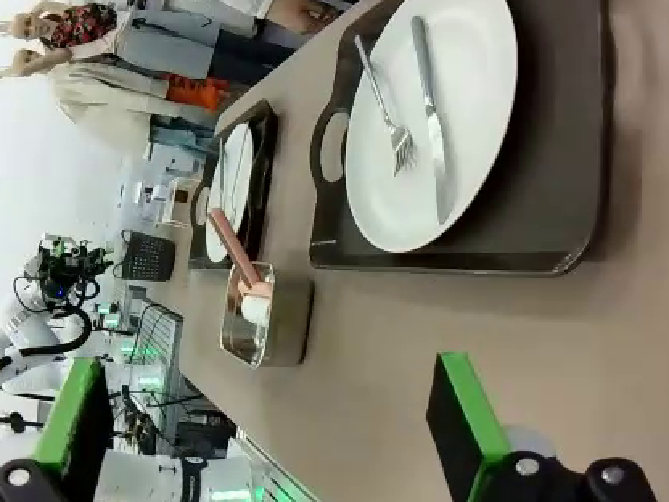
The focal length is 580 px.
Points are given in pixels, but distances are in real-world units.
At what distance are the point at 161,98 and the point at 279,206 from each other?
2457 mm

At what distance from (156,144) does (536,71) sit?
308.5 centimetres

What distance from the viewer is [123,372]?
2203 millimetres

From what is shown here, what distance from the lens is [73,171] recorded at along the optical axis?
162.68 inches

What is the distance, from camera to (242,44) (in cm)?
262.8

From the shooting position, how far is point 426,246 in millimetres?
494

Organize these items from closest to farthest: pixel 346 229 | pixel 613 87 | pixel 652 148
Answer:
pixel 652 148
pixel 613 87
pixel 346 229

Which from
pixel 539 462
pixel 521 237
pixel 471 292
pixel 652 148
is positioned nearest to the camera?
pixel 539 462

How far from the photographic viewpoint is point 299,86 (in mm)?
857

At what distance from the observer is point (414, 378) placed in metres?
0.483

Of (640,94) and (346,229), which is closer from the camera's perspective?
(640,94)

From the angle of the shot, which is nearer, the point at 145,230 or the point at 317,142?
the point at 317,142

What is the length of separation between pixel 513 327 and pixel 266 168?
60.0 centimetres

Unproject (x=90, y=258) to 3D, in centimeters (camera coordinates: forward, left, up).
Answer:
(126.0, 55.7, -2.1)

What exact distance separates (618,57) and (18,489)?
0.381 meters

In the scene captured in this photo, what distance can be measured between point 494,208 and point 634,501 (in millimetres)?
359

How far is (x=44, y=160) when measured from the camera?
402.5 cm

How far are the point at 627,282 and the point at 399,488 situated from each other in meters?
0.267

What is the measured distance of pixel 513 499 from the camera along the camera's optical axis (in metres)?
0.090

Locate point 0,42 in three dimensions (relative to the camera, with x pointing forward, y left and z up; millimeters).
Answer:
(3877, 2626, 1634)

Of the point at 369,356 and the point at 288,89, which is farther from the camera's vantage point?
the point at 288,89

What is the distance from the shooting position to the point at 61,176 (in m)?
4.092

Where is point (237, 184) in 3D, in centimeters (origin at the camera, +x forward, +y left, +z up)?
(101.3, 17.1, 11.7)
